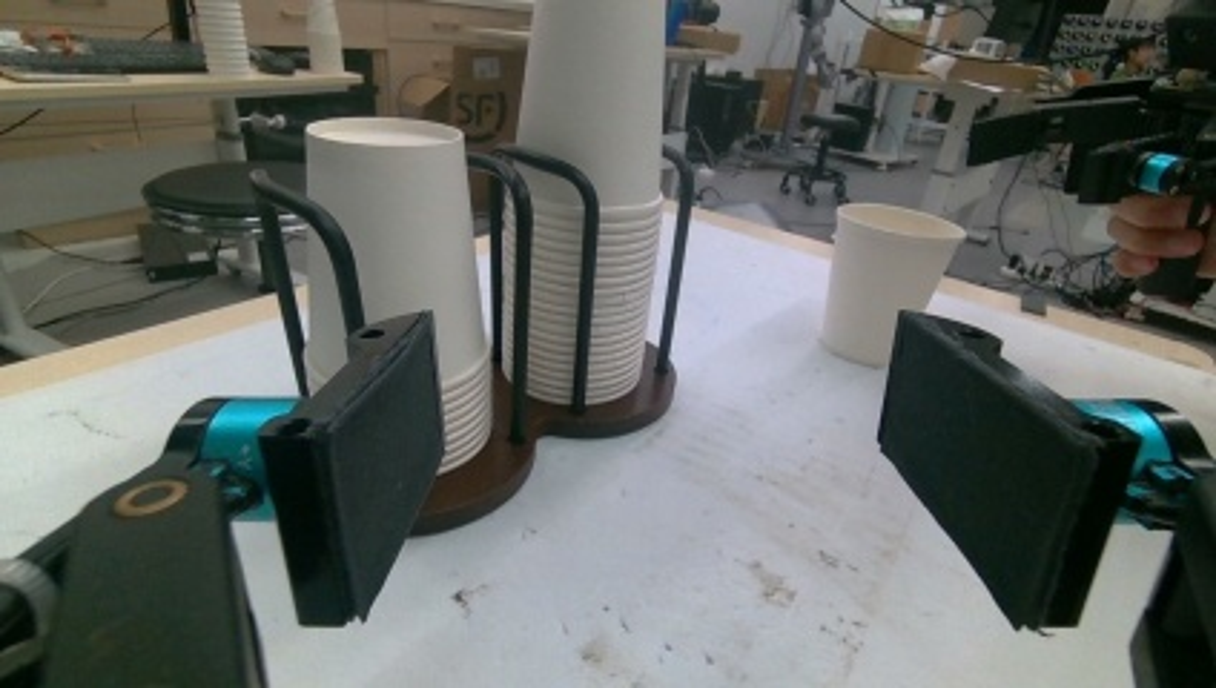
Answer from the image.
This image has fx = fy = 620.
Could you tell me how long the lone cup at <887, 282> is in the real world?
111 mm
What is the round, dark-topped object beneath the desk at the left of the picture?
It is a stool with a round black seat.
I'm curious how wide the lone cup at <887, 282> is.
59 mm
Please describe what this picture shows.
Two black gripper jaws with blue fittings are held open above a white tabletop, where white cups are stacked upside down in a two-part holder and a single cup stands upright nearby, with a cluttered workspace in the background.
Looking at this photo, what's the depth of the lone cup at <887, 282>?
374 mm
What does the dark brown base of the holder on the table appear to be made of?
Dark-stained wood.
